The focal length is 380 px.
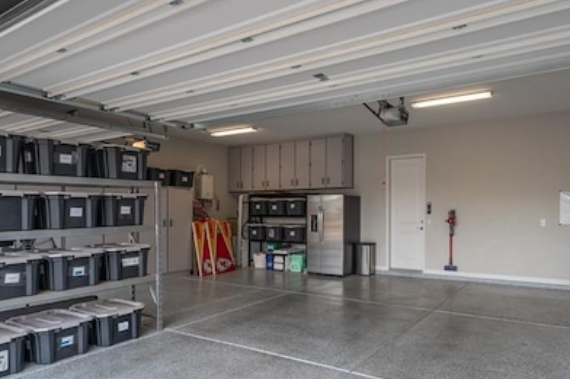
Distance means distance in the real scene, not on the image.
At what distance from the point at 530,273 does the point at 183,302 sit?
18.0ft

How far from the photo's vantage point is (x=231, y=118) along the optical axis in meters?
4.89

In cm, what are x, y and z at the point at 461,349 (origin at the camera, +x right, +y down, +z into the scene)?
(163, 148, 312)

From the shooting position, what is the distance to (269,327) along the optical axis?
4137 millimetres

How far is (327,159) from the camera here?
26.0 ft

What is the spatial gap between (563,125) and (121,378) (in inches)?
264

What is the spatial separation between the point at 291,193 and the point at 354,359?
571 cm

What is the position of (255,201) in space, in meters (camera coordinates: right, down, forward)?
(-0.59, 0.32, 8.85)

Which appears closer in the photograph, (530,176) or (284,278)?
(530,176)

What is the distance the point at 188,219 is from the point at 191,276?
1.23 m

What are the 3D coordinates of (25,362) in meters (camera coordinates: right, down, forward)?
(-2.15, 1.50, 3.52)

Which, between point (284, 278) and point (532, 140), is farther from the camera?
point (284, 278)

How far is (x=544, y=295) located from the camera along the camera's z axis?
4947 millimetres

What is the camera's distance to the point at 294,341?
3613 millimetres

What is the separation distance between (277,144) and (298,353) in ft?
19.7

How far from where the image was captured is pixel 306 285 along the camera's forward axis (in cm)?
660

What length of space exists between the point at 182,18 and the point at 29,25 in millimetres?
953

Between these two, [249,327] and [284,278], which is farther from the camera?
[284,278]

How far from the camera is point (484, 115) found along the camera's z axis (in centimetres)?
600

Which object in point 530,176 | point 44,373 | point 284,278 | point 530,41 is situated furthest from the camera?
point 284,278

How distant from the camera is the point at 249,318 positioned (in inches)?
178

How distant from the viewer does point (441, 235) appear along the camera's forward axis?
6710 mm

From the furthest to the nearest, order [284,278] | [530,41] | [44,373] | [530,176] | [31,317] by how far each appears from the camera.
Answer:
[284,278] → [530,176] → [31,317] → [44,373] → [530,41]
